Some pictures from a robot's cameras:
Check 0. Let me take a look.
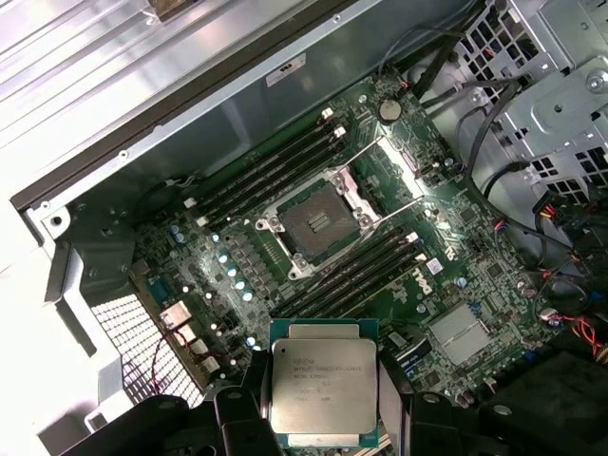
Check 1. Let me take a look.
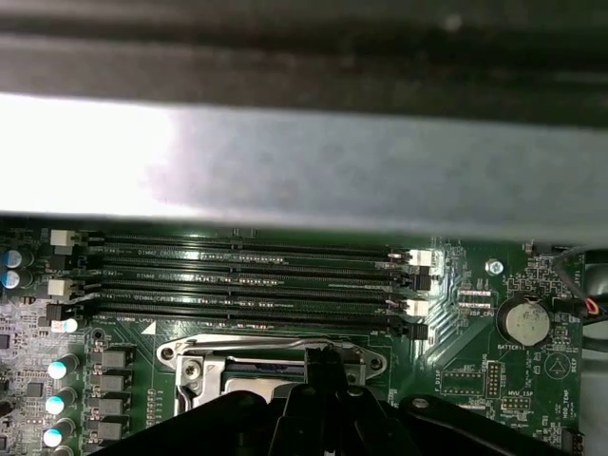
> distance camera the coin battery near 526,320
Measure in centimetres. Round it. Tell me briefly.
I'd say 17 centimeters.
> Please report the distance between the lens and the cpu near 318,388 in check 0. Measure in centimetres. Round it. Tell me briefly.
It's about 15 centimeters away.
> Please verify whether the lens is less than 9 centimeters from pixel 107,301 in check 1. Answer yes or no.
no
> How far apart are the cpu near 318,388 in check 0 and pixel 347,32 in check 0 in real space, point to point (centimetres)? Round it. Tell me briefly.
About 20 centimeters.
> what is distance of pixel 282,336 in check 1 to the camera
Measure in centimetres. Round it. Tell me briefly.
It's 17 centimeters away.
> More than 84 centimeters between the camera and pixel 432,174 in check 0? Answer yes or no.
no
